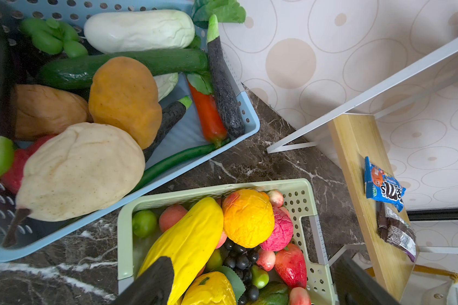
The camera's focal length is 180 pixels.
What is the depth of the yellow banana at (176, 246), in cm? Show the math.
Real size ≈ 5.4 cm
Edge pixels: (161, 235), (203, 266)
Size in pixels = sqrt((203 - 161)^2 + (266 - 235)^2) = 52 px
Depth = focal length * real size / size in pixels = 180 * 5.4 / 52 = 18.7 cm
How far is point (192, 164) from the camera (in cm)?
21.7
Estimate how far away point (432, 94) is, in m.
0.363
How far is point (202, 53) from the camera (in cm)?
27.6
